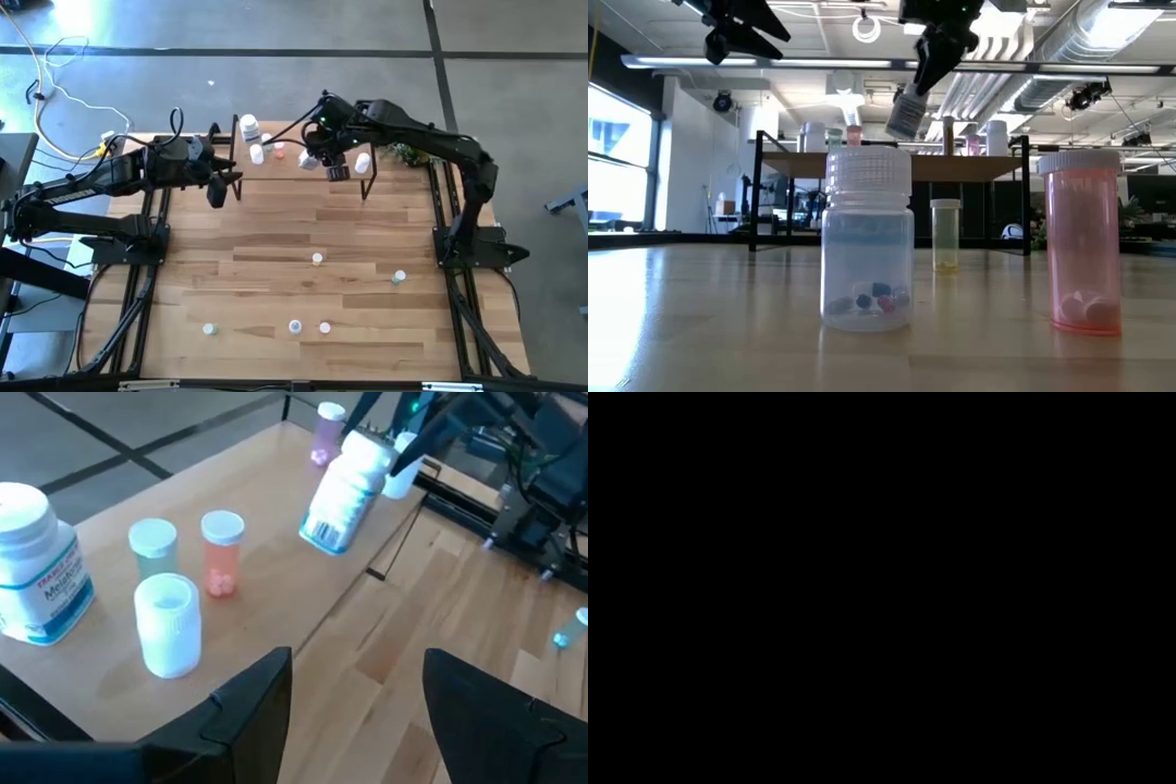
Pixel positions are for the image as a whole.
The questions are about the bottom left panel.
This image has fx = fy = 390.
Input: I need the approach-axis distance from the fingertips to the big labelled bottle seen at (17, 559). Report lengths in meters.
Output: 0.087 m
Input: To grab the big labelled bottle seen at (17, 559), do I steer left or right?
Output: left
